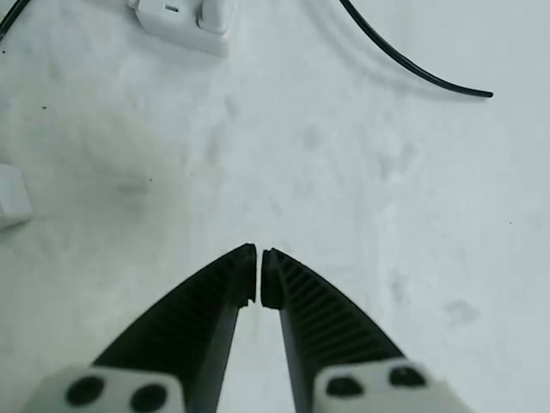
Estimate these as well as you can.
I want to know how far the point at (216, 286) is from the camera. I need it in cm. 11.3 centimeters
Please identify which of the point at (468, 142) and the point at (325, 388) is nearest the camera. the point at (325, 388)
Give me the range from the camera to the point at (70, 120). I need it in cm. 20.9 centimeters
